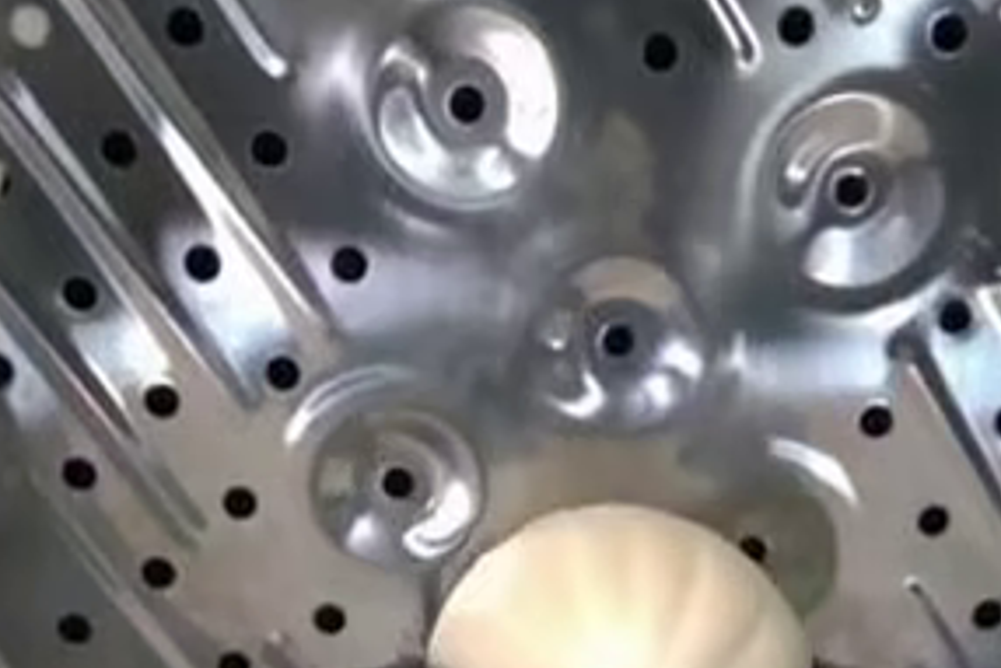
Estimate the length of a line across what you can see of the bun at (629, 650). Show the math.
Actual span ~ 7.7 cm
Edge pixels: (428, 650), (810, 650)
Span in pixels = 810 - 428 = 382 px
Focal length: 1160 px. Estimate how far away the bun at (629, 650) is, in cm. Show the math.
Depth = focal length * actual span / span in pixels = 1160 * 7.7 / 382 = 23.4 cm
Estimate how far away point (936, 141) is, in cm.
21.2
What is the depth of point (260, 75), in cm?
20.7
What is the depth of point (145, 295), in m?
0.218
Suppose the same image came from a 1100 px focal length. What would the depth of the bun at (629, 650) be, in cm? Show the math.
Depth = focal length * actual span / span in pixels = 1100 * 7.7 / 382 = 22.2 cm
